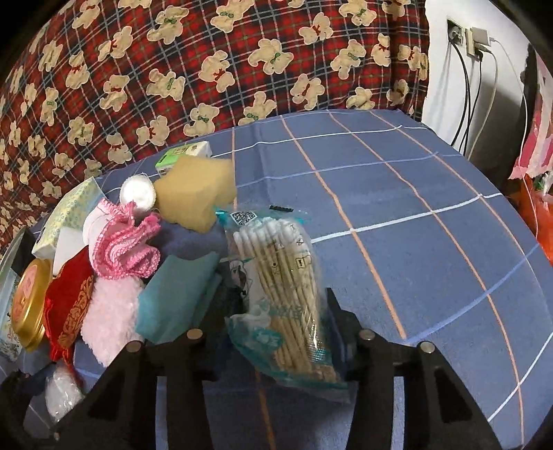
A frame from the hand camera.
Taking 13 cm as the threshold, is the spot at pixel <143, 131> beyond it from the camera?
Yep.

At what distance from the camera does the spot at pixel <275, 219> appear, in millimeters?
127 mm.

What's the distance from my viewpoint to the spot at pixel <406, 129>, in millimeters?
281 mm.

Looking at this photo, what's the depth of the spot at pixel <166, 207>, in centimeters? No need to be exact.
17 cm.

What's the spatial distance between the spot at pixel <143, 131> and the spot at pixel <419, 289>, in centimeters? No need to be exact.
47 cm.

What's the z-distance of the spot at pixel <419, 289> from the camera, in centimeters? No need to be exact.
12 cm.

